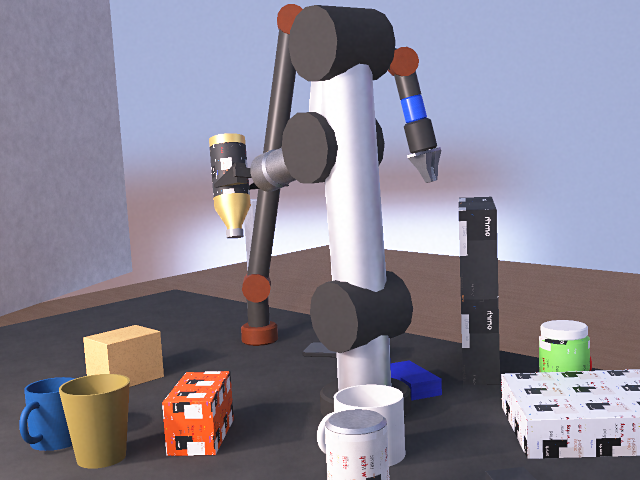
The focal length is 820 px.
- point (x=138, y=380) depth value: 1.42 meters.
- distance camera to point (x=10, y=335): 1.82 meters.
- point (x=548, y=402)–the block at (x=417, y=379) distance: 0.25 meters.
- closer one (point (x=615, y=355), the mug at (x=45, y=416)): The mug at (x=45, y=416).
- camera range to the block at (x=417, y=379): 1.29 meters.
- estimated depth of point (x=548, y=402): 1.08 meters.
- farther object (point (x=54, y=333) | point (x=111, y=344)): Point (x=54, y=333).
